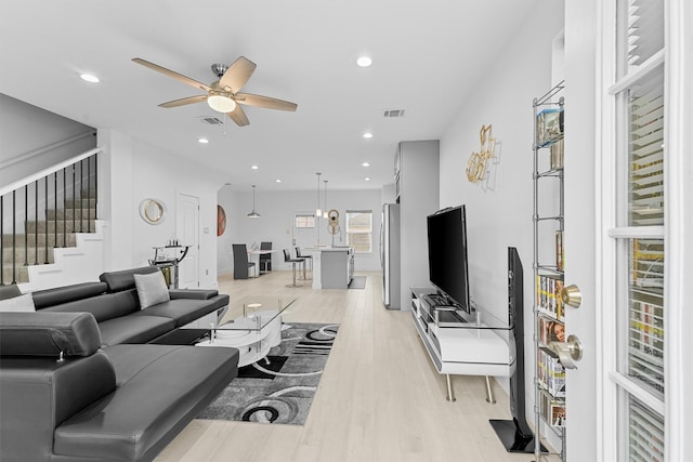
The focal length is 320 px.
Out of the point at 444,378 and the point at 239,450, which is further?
the point at 444,378

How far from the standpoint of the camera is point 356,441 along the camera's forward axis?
1917mm

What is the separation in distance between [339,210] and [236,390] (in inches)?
339

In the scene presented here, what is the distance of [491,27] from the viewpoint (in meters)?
2.36

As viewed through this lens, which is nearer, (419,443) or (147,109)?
(419,443)

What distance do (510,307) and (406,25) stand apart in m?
2.05

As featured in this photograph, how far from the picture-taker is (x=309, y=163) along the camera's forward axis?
6.89 meters

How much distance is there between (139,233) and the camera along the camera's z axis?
17.3ft

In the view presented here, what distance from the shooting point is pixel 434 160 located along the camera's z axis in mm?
5145

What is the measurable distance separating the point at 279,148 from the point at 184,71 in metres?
2.68

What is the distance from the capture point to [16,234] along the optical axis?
14.7ft

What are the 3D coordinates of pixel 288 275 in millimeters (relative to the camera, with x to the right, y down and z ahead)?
(-1759, 1348, 9836)

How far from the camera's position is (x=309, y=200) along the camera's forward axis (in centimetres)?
1103

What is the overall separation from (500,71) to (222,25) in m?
2.19

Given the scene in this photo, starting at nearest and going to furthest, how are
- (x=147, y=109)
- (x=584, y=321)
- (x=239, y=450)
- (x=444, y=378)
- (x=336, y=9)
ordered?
(x=584, y=321) → (x=239, y=450) → (x=336, y=9) → (x=444, y=378) → (x=147, y=109)

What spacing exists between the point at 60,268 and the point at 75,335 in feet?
12.2

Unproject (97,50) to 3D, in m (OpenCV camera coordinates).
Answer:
(-2.04, -1.49, 2.66)

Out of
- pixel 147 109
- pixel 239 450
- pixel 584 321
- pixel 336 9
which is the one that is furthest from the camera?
pixel 147 109

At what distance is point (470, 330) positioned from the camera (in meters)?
2.70

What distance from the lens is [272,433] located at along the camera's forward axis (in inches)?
78.5

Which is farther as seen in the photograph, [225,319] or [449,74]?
[225,319]

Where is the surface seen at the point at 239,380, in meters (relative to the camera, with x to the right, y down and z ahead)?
(-0.89, 1.25, 2.71)

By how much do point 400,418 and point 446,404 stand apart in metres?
0.41
